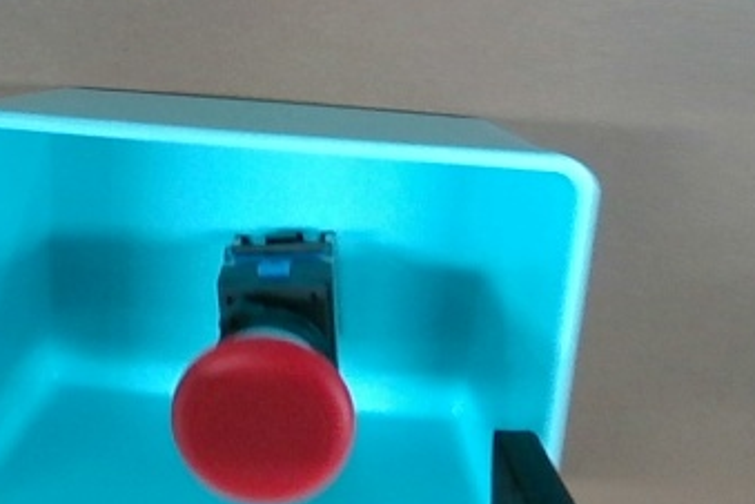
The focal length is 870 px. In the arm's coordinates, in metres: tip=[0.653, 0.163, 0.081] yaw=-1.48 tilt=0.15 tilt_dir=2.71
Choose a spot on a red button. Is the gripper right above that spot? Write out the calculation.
Red button: pixel (261, 409)
Spot straight below the gripper: (251, 415)
Offset right in the picture ~ 0.002 m
Offset up in the picture ~ 0.002 m
Picture right, in the arm's axes = (cos(yaw), sin(yaw)) = (cos(-1.48), sin(-1.48)) = (0.091, -0.996)
Picture up, in the arm's axes = (-sin(yaw), cos(yaw)) = (0.996, 0.091)
Move = offset right * picture right + offset up * picture up = 0.002 * (0.091, -0.996) + 0.002 * (0.996, 0.091) = (0.002, -0.002) m
Target = tip + move = (0.653, 0.163) + (0.002, -0.002) = (0.655, 0.161) m
Length of the move = sqrt(0.002**2 + (-0.002)**2) = 0.003 m
Lined up (within 0.02 m)? 0.003 < 0.02, so yes
